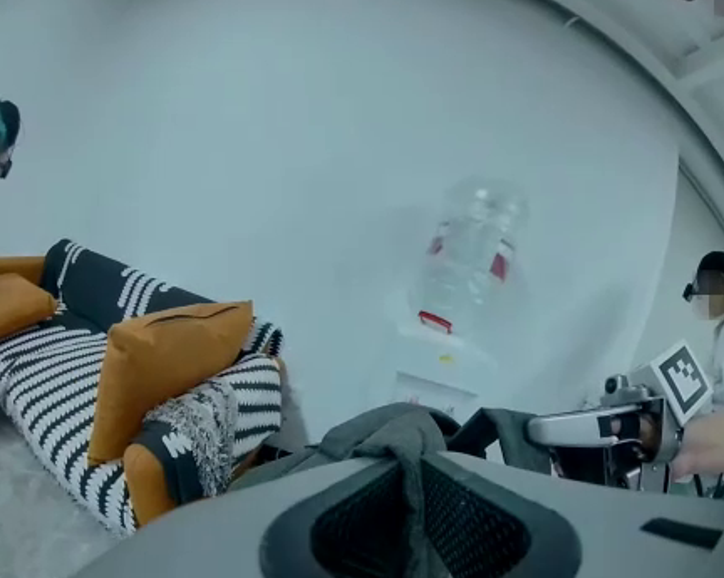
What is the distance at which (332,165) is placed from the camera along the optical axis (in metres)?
0.990

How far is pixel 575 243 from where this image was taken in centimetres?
88.2

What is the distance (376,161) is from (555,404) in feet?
4.410

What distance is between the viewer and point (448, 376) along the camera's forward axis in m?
0.618

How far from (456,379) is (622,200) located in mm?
1273

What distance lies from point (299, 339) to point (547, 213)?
1161 mm

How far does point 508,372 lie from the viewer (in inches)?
35.85

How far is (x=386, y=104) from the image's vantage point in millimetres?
969

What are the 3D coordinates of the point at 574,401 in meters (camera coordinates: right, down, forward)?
(1.021, 0.525, 0.880)

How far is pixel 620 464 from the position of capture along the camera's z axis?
12.4cm

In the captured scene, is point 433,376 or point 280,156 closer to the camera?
point 433,376

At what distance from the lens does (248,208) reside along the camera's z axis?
102.6 cm

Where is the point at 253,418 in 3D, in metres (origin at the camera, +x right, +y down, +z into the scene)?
(-0.319, 0.352, 0.652)

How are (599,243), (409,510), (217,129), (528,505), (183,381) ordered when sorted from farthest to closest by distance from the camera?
1. (217,129)
2. (599,243)
3. (183,381)
4. (409,510)
5. (528,505)

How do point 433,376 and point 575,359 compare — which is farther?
point 575,359

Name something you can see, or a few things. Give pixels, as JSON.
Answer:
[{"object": "cloth", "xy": [413, 441]}]

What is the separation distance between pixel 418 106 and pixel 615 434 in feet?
3.998

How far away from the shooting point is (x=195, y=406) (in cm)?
49.0
